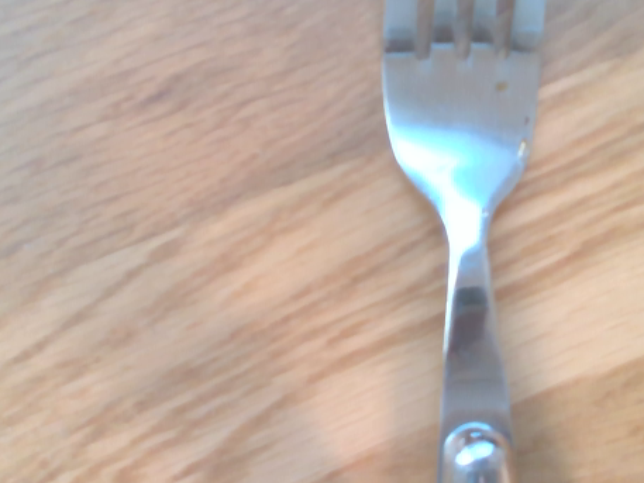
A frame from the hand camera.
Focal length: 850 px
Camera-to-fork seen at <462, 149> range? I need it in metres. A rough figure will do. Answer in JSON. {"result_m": 0.14}
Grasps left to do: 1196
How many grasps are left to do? 1196 grasps
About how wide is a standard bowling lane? A standard bowling lane is a little over 1 metre wide, or about 42 inches.
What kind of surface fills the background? A light brown wood-grain surface
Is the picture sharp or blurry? The picture is somewhat blurry, with soft edges and little fine detail.
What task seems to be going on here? No clear task is visible, though the camera may be lining up to pick up the utensil lying there.
